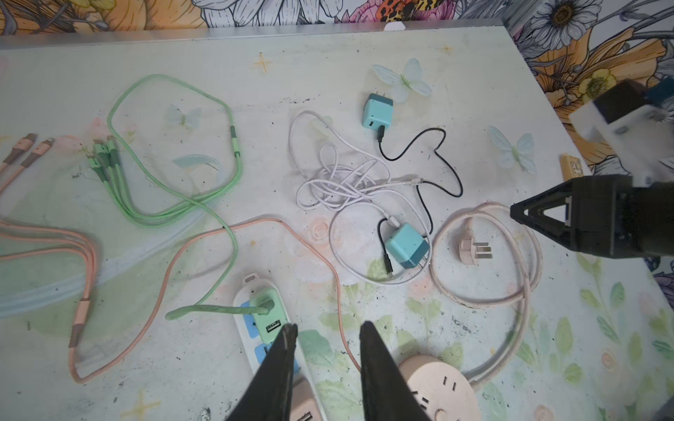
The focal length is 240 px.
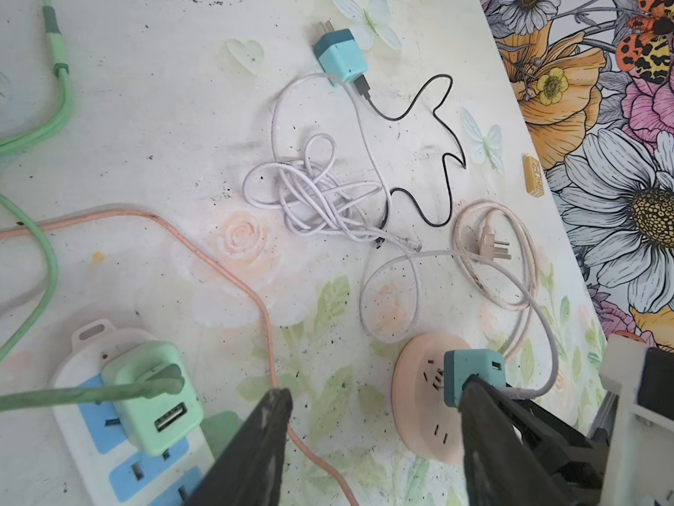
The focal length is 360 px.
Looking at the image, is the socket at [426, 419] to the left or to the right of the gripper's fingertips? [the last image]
right
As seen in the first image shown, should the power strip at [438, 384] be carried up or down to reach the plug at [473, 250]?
up
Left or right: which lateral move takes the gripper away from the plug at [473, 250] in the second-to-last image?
left
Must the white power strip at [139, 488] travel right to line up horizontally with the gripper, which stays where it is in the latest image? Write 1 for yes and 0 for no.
1
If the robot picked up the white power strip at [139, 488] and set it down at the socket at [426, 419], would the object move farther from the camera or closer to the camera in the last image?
farther
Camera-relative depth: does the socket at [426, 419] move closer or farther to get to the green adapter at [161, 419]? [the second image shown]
closer
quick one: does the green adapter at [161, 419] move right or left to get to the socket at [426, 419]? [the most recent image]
right
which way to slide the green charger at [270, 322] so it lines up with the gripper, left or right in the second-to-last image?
right
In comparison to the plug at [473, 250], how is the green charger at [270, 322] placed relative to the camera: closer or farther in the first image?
closer
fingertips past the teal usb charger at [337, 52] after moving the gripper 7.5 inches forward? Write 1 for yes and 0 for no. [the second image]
0
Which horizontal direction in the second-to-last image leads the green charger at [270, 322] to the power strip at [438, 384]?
right
